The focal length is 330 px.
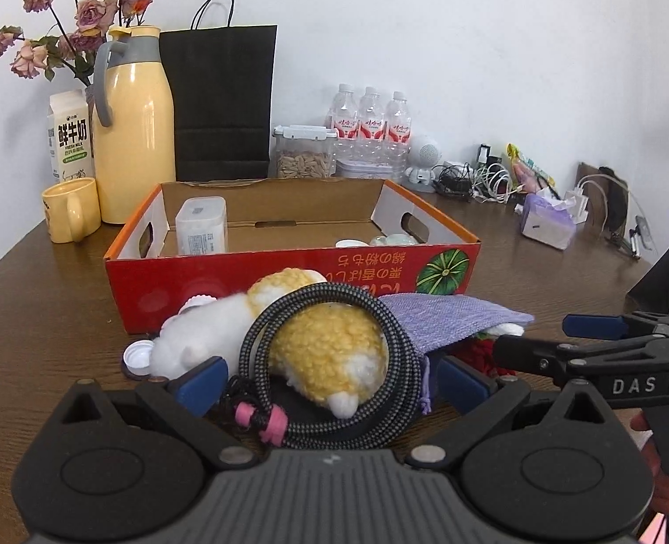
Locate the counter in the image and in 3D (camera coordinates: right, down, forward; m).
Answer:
(57, 309), at (-0.282, 0.037, 0.246)

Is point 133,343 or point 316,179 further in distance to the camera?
point 316,179

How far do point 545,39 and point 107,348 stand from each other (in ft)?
4.015

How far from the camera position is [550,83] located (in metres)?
0.739

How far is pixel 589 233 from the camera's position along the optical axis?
68.3 cm

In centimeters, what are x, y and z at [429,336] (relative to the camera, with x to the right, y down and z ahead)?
(6.3, 4.2, 20.9)

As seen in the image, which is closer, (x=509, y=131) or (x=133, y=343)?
(x=133, y=343)

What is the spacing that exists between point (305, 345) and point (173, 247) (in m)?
0.302

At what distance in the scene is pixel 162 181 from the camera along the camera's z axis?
45.2 cm

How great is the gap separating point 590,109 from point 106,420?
1391 mm

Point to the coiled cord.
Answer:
(335, 367)

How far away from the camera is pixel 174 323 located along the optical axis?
17.0 cm

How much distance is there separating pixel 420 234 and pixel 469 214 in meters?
0.305

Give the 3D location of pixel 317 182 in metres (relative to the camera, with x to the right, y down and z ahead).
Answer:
(-0.023, -0.127, 0.453)

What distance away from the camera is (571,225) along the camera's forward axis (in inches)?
19.70

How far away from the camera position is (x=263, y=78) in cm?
50.6

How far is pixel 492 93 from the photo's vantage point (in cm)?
73.0

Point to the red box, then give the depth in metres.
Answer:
[225, 272], 0.232 metres

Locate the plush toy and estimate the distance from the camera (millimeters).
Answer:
[300,336], 159 millimeters

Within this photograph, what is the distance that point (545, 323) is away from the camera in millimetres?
311

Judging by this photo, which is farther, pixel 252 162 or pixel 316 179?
pixel 252 162
